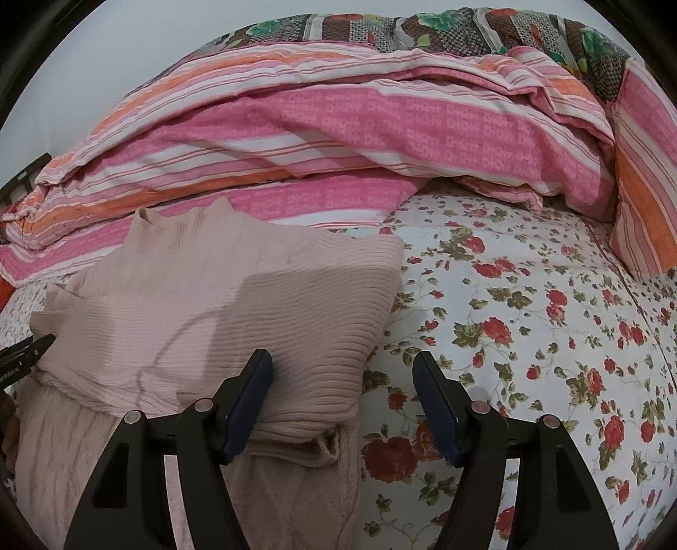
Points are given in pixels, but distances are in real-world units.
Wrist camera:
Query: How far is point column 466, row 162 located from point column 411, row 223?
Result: About 8.8 cm
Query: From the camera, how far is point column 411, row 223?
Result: About 23.4 cm
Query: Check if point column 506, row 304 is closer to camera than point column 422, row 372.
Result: No
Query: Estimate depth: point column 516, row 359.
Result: About 12.0 cm
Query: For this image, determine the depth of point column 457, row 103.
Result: About 19.1 cm
